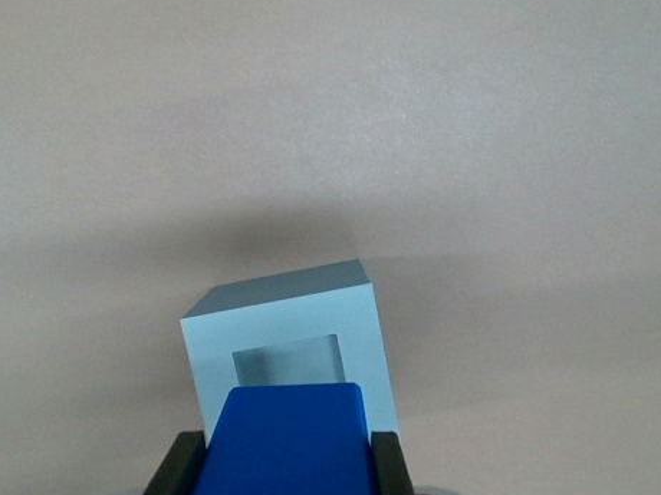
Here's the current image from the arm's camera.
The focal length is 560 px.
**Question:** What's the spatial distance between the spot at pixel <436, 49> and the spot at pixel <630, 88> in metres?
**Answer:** 0.114

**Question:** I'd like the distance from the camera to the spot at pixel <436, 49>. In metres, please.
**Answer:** 0.312

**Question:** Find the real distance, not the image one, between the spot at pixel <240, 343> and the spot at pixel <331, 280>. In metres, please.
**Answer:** 0.054

